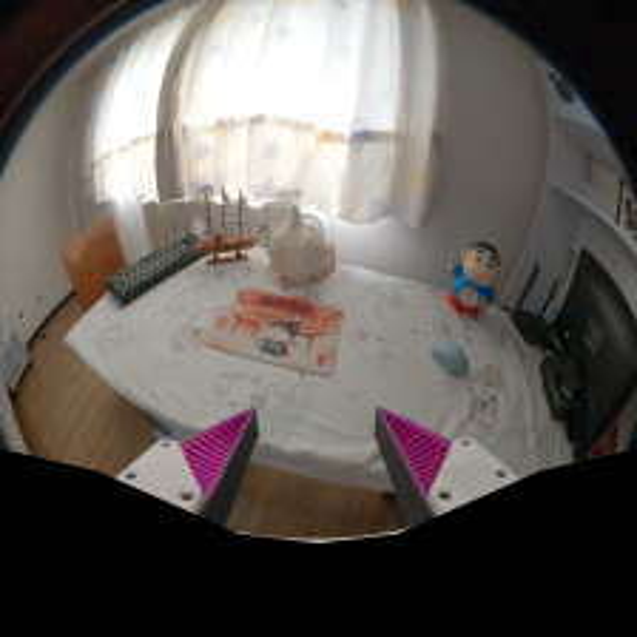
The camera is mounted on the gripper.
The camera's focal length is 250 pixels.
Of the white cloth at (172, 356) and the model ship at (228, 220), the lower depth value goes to the white cloth.
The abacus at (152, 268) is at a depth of 567 millimetres.
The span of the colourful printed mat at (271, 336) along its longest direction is 276 millimetres.
